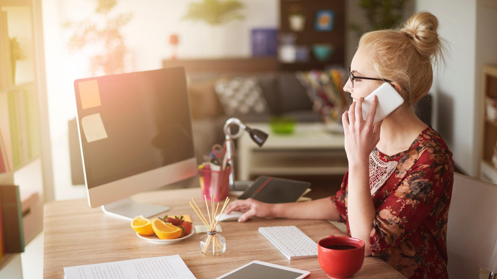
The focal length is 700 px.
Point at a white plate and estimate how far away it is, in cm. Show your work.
Position in the image: (164, 241)
Edges: (138, 236), (194, 233)
Size in the image = √((194 - 138)² + (236 - 233)²) = 56 px
Real size ≈ 16.7 cm
Distance from the camera = focal length · real size / size in the image = 700 · 16.7 / 56 = 208.8 cm
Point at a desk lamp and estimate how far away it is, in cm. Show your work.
Position in the image: (230, 144)
Edges: (229, 187), (245, 125)
Size in the image = √((245 - 229)² + (187 - 125)²) = 64 px
Real size ≈ 23.3 cm
Distance from the camera = focal length · real size / size in the image = 700 · 23.3 / 64 = 254.8 cm
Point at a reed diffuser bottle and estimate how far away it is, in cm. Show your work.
Position in the image: (211, 229)
Edges: (204, 194), (213, 255)
Size in the image = √((213 - 204)² + (255 - 194)²) = 62 px
Real size ≈ 17.6 cm
Distance from the camera = focal length · real size / size in the image = 700 · 17.6 / 62 = 198.7 cm
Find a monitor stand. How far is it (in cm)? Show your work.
Position in the image: (132, 209)
Edges: (100, 207), (170, 208)
Size in the image = √((170 - 100)² + (208 - 207)²) = 70 px
Real size ≈ 23.8 cm
Distance from the camera = focal length · real size / size in the image = 700 · 23.8 / 70 = 238.0 cm
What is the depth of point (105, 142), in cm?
222.3
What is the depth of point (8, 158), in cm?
302.8
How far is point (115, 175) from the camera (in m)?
2.25
